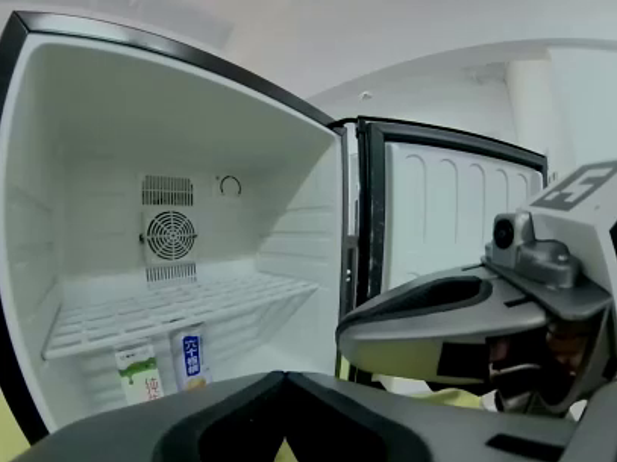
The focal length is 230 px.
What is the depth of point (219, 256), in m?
0.43
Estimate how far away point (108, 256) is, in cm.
29.2
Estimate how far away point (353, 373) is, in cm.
35.6
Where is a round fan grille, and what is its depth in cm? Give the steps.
Position in the image: (172, 235)
Edge pixels: (153, 217), (187, 252)
Apparent size = √((187 - 153)² + (252 - 217)²) = 49 px
True size ≈ 8.1 cm
Depth = focal length · true size / apparent size = 230 · 8.1 / 49 = 38.0 cm
